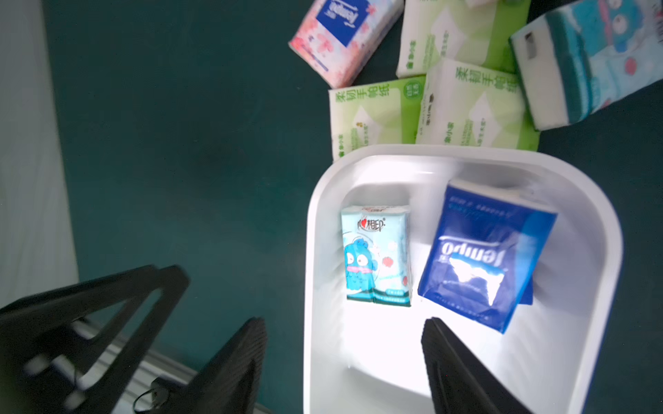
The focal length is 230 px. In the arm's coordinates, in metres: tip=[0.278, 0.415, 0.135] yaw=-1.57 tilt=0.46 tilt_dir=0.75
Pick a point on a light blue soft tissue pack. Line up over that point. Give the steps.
Light blue soft tissue pack: pixel (376, 255)
Going straight down, the gripper lands at: (380, 260)
Offset right in the picture ≈ -0.003 m
Offset up in the picture ≈ 0.004 m
Picture right, in the arm's axes = (cos(yaw), sin(yaw)) = (cos(-1.57), sin(-1.57)) = (0.001, -1.000)
Picture up, in the arm's axes = (-sin(yaw), cos(yaw)) = (1.000, 0.001)
Move = offset right × picture right + offset up × picture up = -0.003 × (0.001, -1.000) + 0.004 × (1.000, 0.001) = (0.004, 0.003) m
Goal = tip + move = (0.278, 0.415) + (0.004, 0.003) = (0.282, 0.418) m
Length of the move = √(0.004² + 0.003²) = 0.005 m
Lined up before the move (within 0.02 m)? 0.005 < 0.02, so yes
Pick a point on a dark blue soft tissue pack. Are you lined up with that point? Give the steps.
Dark blue soft tissue pack: pixel (480, 258)
Going straight down, the gripper lands at: (380, 260)
Offset right in the picture ≈ 0.060 m
Offset up in the picture ≈ 0.015 m
Picture right, in the arm's axes = (cos(yaw), sin(yaw)) = (cos(-1.57), sin(-1.57)) = (0.001, -1.000)
Picture up, in the arm's axes = (-sin(yaw), cos(yaw)) = (1.000, 0.001)
Move = offset right × picture right + offset up × picture up = 0.060 × (0.001, -1.000) + 0.015 × (1.000, 0.001) = (0.015, -0.060) m
Goal = tip + move = (0.278, 0.415) + (0.015, -0.060) = (0.293, 0.355) m
Length of the move = √(0.015² + (-0.060)²) = 0.062 m
Lined up (within 0.02 m)? 0.062 ≥ 0.02, so no
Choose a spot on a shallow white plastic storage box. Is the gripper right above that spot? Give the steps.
Shallow white plastic storage box: pixel (591, 223)
Going straight down, the gripper lands at: (380, 260)
Offset right in the picture ≈ 0.108 m
Offset up in the picture ≈ 0.039 m
Picture right, in the arm's axes = (cos(yaw), sin(yaw)) = (cos(-1.57), sin(-1.57)) = (0.001, -1.000)
Picture up, in the arm's axes = (-sin(yaw), cos(yaw)) = (1.000, 0.001)
Move = offset right × picture right + offset up × picture up = 0.108 × (0.001, -1.000) + 0.039 × (1.000, 0.001) = (0.039, -0.108) m
Goal = tip + move = (0.278, 0.415) + (0.039, -0.108) = (0.317, 0.307) m
Length of the move = √(0.039² + (-0.108)²) = 0.115 m
Lined up (within 0.02 m)? 0.115 ≥ 0.02, so no
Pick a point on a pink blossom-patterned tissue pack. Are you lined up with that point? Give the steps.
Pink blossom-patterned tissue pack: pixel (340, 36)
Going straight down, the gripper lands at: (380, 260)
Offset right in the picture ≈ -0.033 m
Offset up in the picture ≈ 0.152 m
Picture right, in the arm's axes = (cos(yaw), sin(yaw)) = (cos(-1.57), sin(-1.57)) = (0.001, -1.000)
Picture up, in the arm's axes = (-sin(yaw), cos(yaw)) = (1.000, 0.001)
Move = offset right × picture right + offset up × picture up = -0.033 × (0.001, -1.000) + 0.152 × (1.000, 0.001) = (0.152, 0.033) m
Goal = tip + move = (0.278, 0.415) + (0.152, 0.033) = (0.430, 0.448) m
Length of the move = √(0.152² + 0.033²) = 0.156 m
Lined up (within 0.02 m)? 0.156 ≥ 0.02, so no
